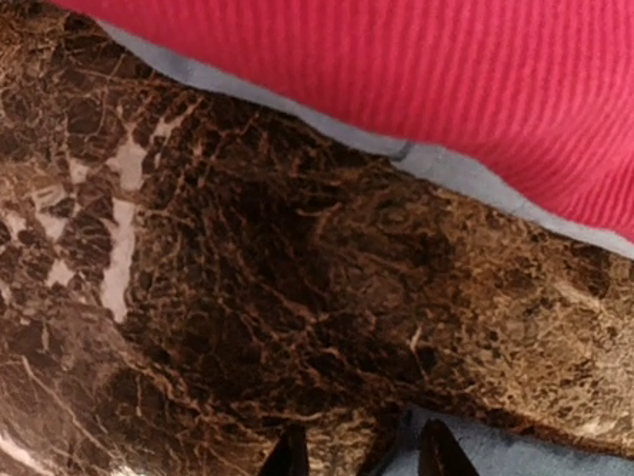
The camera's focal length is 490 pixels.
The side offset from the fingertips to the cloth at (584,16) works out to 2 centimeters to the right.
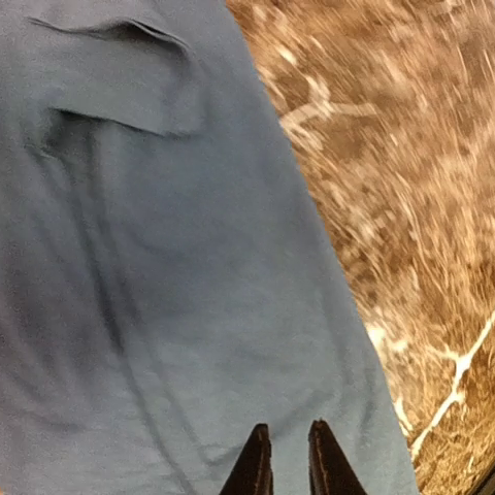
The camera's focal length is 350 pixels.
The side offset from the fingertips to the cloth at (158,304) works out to 7 centimeters to the left.
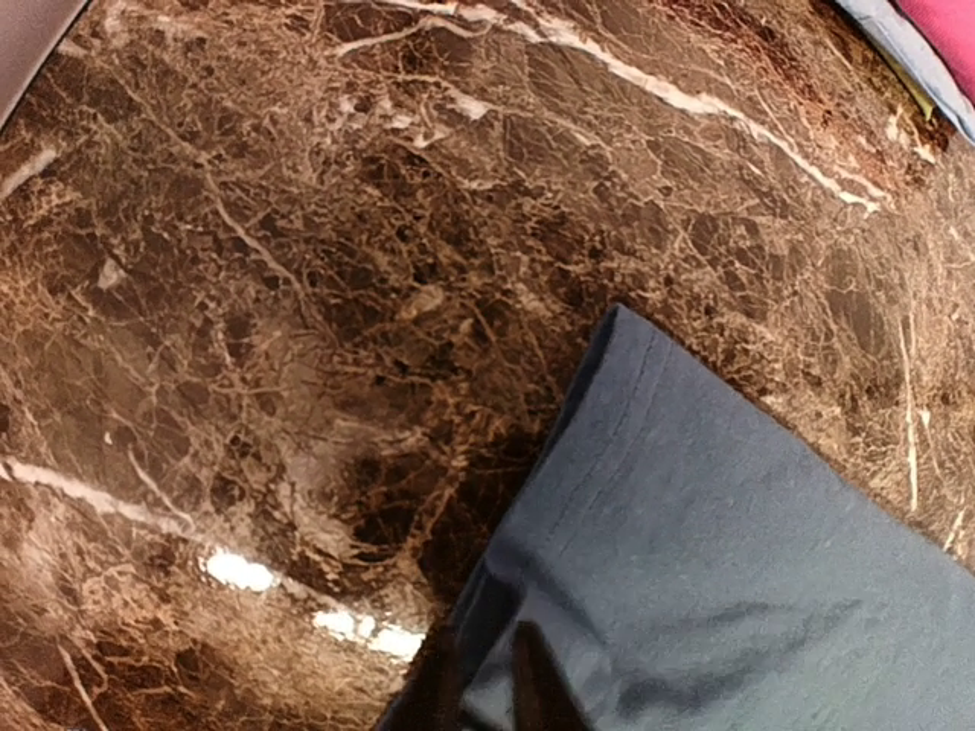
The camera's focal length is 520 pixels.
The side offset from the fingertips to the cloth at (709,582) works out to 7 centimeters to the right.
